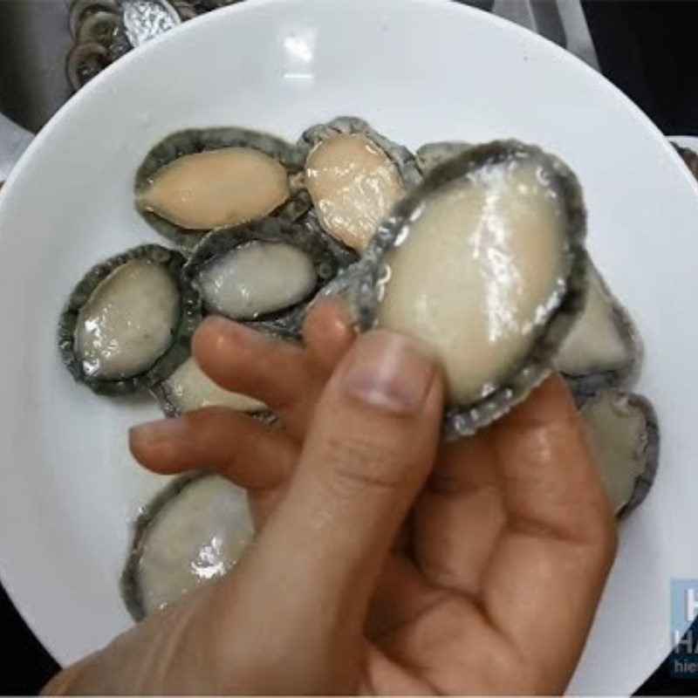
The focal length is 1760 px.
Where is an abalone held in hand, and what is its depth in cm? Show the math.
Position in the image: (482, 275)
Endpoints: (448, 434), (510, 141)
Apparent size = sqrt((510 - 448)**2 + (434 - 141)**2) = 299 px
Physical size ~ 6.3 cm
Distance = focal length * physical size / apparent size = 1760 * 6.3 / 299 = 37.1 cm
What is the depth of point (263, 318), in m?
0.504
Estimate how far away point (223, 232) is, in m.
0.496
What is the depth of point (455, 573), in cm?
41.9
